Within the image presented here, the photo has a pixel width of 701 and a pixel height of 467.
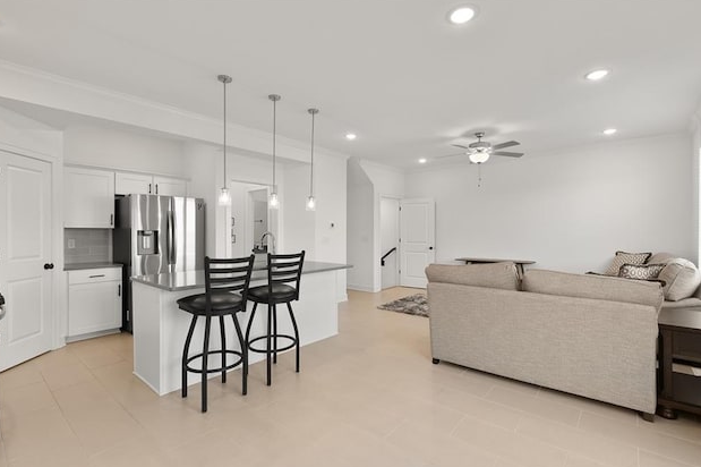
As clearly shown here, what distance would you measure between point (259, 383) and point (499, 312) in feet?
7.17

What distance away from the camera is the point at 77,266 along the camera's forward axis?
13.9 feet

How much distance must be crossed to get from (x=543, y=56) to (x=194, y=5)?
8.59 feet

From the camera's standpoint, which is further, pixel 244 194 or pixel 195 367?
pixel 244 194

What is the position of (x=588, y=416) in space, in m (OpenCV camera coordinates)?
(1.70, 1.31, 2.51)

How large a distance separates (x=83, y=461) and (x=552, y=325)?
10.8ft

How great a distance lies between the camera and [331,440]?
2216 millimetres

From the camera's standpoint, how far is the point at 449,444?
217 cm

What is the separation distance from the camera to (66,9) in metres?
2.24

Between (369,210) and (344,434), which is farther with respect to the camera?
(369,210)

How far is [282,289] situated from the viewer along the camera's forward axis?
128 inches

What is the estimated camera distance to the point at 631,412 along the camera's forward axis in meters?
2.57

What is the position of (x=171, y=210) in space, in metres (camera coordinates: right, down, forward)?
(-2.46, -0.32, 4.81)

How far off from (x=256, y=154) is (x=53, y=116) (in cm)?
231

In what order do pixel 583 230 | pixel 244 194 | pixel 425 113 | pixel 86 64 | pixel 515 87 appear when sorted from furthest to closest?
1. pixel 244 194
2. pixel 583 230
3. pixel 425 113
4. pixel 515 87
5. pixel 86 64

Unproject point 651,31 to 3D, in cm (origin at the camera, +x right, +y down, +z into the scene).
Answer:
(212, -142, 248)

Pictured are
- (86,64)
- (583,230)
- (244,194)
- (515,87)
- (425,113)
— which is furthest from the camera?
(244,194)

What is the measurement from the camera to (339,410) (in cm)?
258

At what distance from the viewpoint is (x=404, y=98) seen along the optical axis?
3774 mm

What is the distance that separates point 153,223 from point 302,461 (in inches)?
149

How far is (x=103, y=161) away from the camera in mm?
4841

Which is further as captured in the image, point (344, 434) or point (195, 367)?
point (195, 367)

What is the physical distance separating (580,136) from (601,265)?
7.21ft
